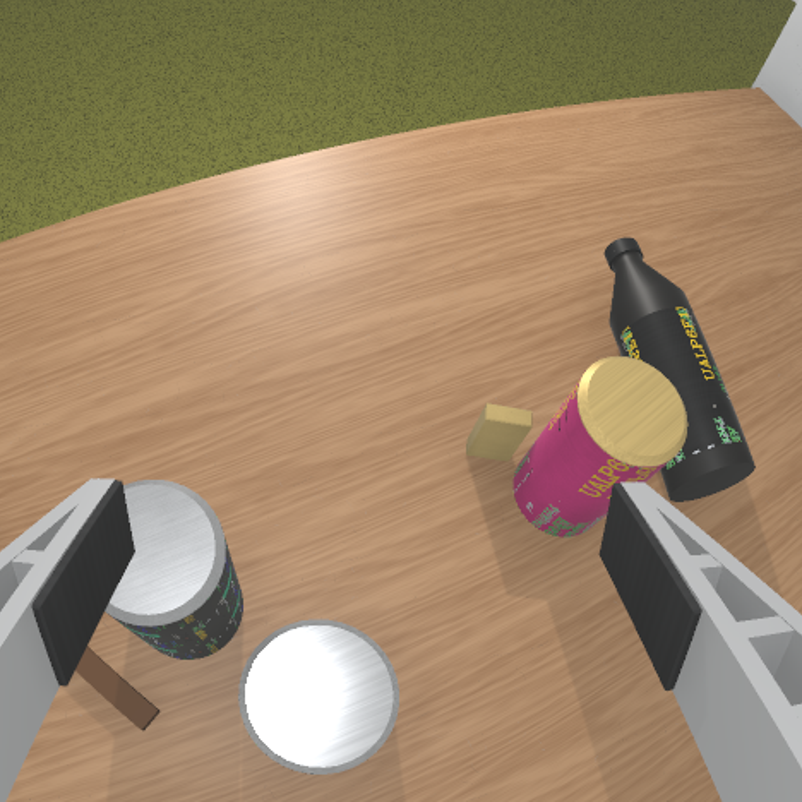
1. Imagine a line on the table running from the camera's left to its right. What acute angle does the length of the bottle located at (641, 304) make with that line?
Approximately 81°
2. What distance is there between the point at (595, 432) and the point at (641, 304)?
Approximately 17.8 cm
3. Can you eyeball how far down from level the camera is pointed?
Approximately 59°
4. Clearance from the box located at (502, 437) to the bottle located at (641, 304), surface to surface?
Approximately 9.8 cm
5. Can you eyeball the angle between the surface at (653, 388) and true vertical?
Approximately 90°
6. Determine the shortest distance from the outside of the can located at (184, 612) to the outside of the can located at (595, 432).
Approximately 18.2 cm
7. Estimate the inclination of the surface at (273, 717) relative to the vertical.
Approximately 90°
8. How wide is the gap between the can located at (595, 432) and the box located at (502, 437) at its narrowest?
Approximately 0.7 cm
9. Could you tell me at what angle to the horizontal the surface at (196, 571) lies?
Approximately 0°
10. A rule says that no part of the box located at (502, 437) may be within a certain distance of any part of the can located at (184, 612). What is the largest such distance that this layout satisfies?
Approximately 16.9 cm
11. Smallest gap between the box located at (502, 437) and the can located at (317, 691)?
Approximately 14.2 cm
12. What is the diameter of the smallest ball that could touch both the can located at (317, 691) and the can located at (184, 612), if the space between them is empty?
Approximately 1.7 cm
